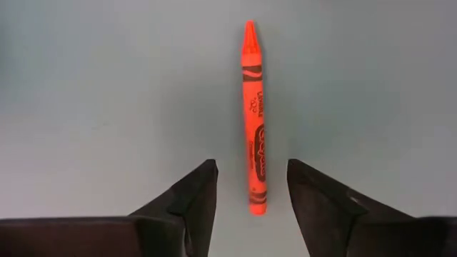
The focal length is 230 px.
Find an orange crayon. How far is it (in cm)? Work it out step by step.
Location: (253, 121)
Opposite edges: (249, 21), (258, 215)
Span in the image = sqrt((258 - 249)^2 + (215 - 21)^2) = 194 px
True span ≈ 9.0 cm
Distance from the camera = focal length * true span / span in the image = 230 * 9.0 / 194 = 10.7 cm
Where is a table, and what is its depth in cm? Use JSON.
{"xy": [93, 93], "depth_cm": 11.2}
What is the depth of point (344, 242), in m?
0.062
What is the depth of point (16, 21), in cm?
10.7
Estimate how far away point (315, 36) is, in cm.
9.1
